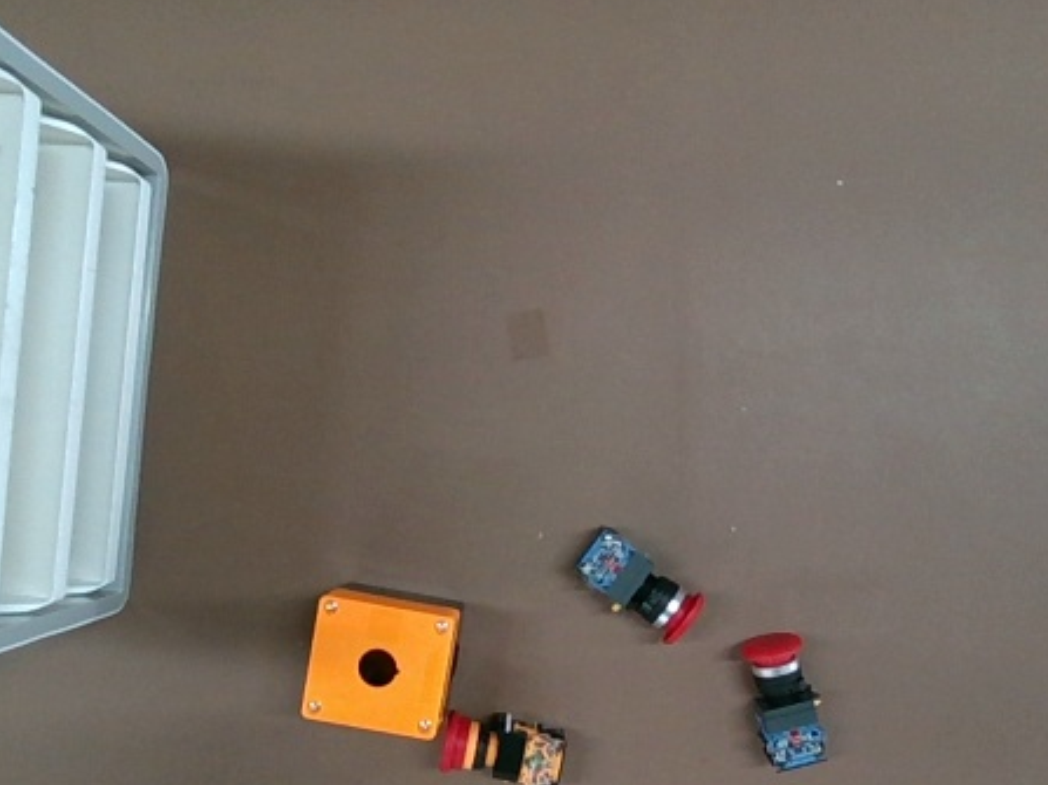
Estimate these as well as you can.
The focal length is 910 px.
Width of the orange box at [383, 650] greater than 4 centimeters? yep
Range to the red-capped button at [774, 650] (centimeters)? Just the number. 54.7
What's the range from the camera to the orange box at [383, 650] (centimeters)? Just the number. 51.4
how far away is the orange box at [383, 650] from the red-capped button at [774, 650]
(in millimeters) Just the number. 232
